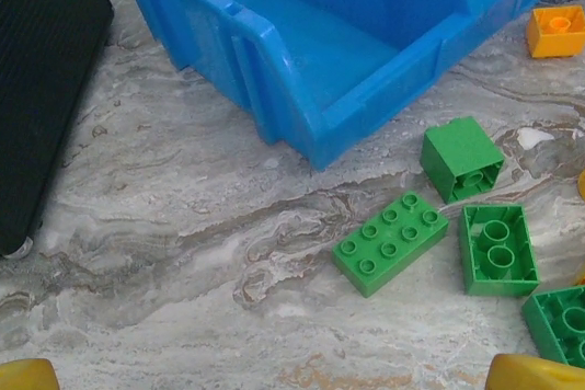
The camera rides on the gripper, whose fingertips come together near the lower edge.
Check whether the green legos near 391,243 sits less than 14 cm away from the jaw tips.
No

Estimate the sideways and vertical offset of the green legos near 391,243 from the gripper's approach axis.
Right by 7.1 cm; down by 4.7 cm

